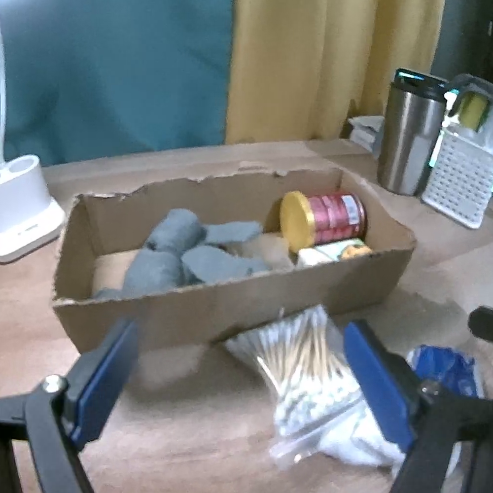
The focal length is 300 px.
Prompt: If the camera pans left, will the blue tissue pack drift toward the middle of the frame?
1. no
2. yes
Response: 1

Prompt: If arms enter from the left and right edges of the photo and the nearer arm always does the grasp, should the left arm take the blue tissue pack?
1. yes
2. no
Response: 2

